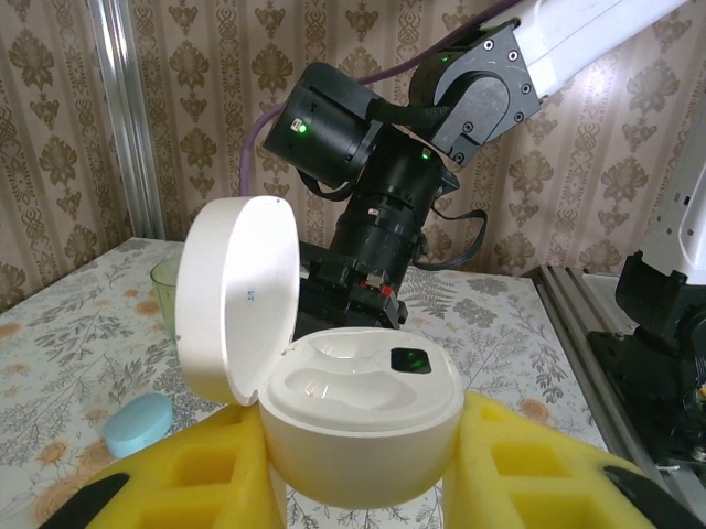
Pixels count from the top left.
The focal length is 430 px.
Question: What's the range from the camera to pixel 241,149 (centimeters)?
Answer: 74.2 cm

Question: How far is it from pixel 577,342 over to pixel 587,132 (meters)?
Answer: 0.325 m

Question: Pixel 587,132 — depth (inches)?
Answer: 25.4 in

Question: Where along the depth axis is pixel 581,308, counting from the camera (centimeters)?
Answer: 61.1 cm

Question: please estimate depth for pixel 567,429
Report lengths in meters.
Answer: 0.407 m

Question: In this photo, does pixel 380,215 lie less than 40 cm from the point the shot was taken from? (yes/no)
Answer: Yes

